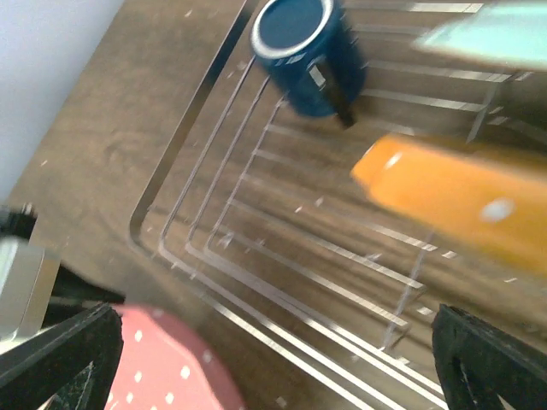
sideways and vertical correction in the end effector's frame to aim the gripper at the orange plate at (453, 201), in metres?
Right by 0.061 metres, up by 0.024 metres.

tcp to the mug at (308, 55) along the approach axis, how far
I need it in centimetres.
21.1 centimetres.

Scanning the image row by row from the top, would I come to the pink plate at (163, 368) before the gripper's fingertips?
No.

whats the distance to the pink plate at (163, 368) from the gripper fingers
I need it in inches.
7.6 inches.

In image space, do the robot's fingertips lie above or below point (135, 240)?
Below.

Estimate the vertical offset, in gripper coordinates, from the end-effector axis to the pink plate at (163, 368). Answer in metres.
Down by 0.144 metres.

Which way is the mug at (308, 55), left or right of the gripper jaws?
Right.

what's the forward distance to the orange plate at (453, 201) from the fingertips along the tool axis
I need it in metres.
0.034 metres.

